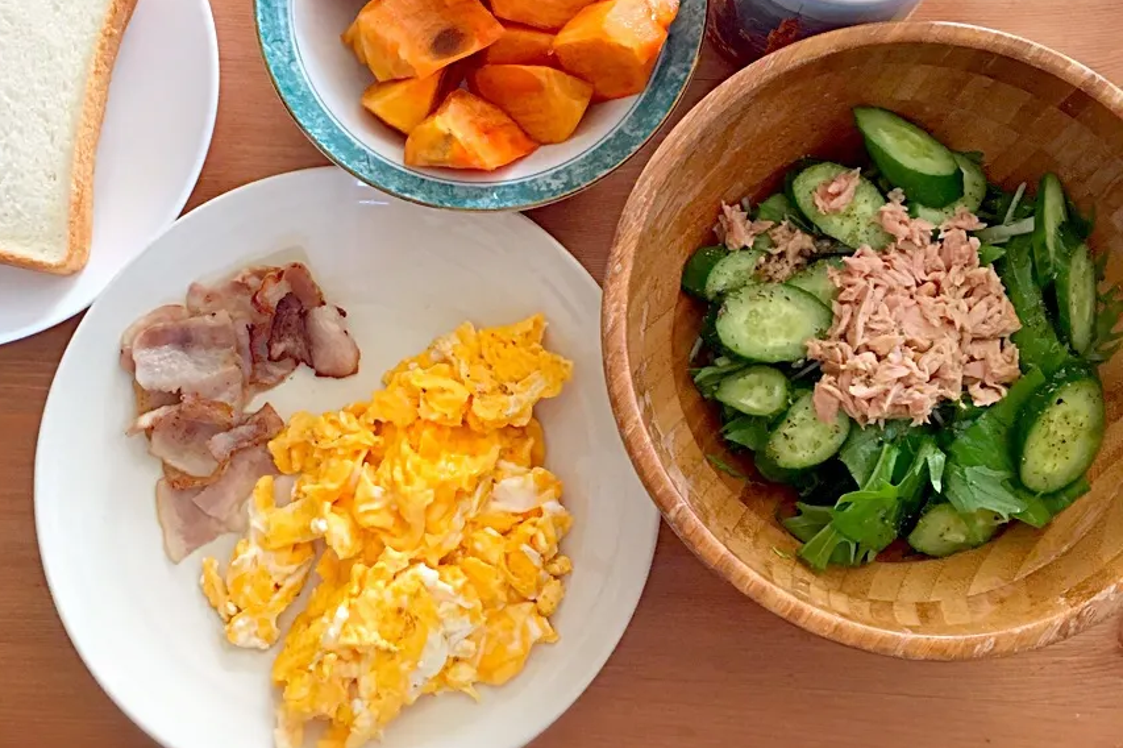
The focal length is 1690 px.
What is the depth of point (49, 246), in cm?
64.0
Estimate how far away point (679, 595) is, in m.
0.629
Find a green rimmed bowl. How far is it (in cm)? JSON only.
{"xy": [325, 17], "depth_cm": 60.3}
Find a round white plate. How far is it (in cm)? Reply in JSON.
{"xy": [387, 325], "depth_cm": 63.9}
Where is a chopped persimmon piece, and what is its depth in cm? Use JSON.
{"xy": [420, 32], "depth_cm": 58.0}
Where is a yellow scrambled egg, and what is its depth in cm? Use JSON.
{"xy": [407, 541], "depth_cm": 60.8}
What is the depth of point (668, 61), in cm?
58.0
